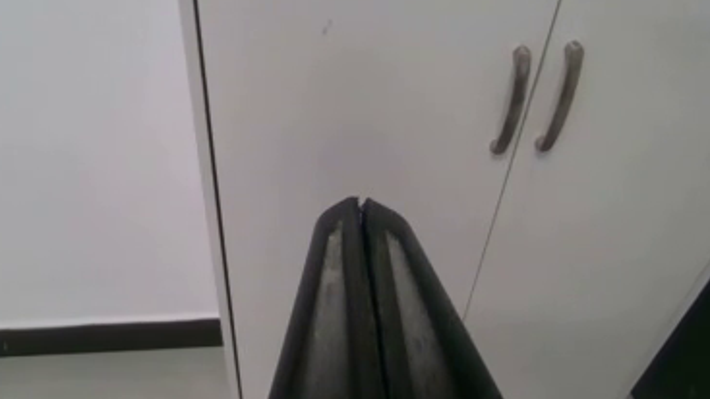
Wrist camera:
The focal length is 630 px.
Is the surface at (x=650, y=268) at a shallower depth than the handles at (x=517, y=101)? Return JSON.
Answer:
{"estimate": false}
